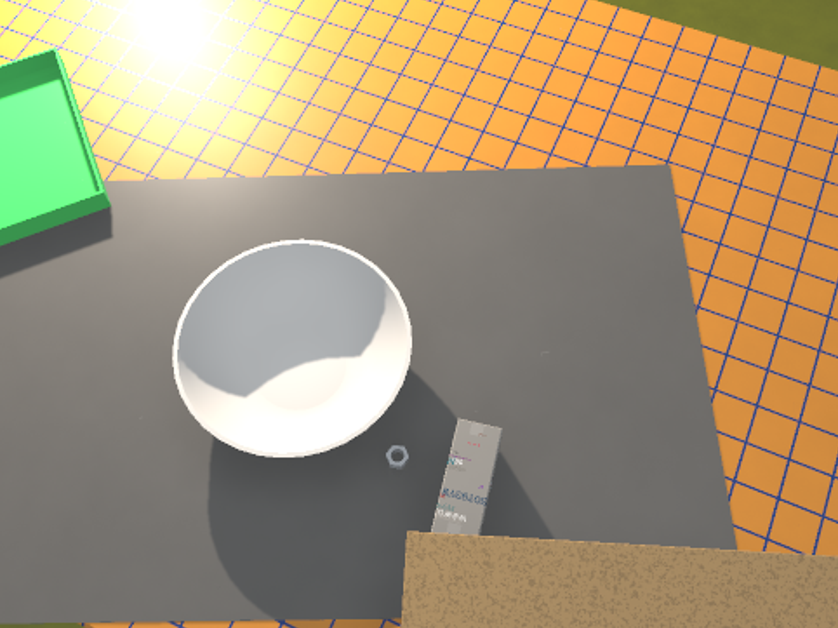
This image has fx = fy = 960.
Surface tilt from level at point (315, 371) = 0°
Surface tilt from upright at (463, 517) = 90°
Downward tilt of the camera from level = 63°
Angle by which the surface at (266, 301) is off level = 38°
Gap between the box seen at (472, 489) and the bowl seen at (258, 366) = 4.0 centimetres
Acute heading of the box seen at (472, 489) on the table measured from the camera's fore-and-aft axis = 16°
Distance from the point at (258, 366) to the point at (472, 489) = 17.2 centimetres
